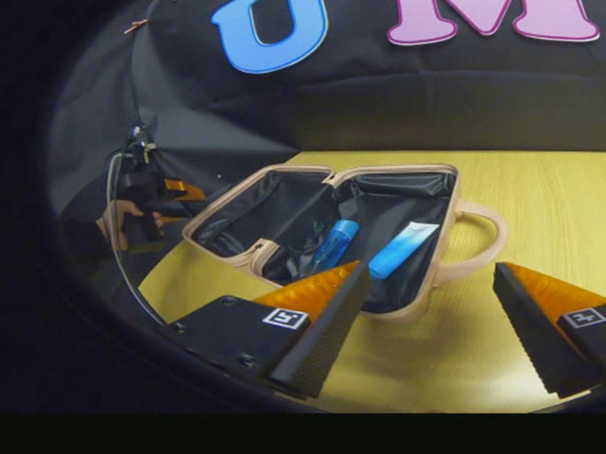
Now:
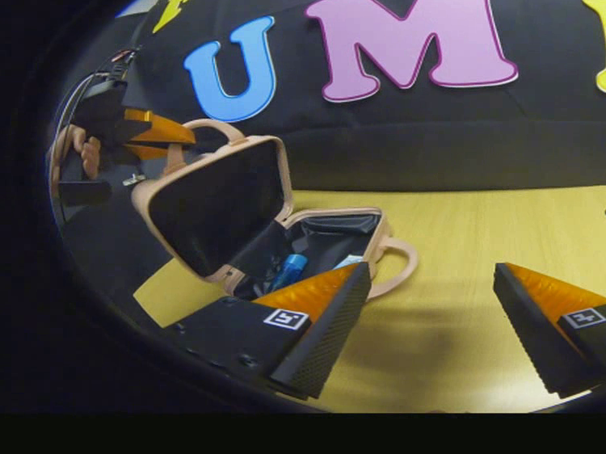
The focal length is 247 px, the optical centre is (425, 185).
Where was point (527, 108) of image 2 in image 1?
[600, 71]
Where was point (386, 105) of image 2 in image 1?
[460, 53]
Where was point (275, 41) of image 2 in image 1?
out of view
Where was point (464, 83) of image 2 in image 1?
[548, 36]
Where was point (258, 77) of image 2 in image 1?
[305, 22]
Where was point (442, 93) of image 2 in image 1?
[525, 43]
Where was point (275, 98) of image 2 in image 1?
[325, 43]
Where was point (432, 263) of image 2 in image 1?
[522, 222]
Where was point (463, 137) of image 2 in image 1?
[541, 92]
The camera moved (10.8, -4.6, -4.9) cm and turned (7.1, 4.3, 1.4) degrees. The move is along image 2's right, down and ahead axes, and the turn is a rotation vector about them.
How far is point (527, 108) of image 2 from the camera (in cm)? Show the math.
Match in image 1: (600, 71)
Lens distortion: too large to triangulate
Depth ≈ 41.0 cm
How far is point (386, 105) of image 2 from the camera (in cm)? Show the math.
Match in image 1: (460, 53)
Lens distortion: too large to triangulate
Depth ≈ 44.1 cm
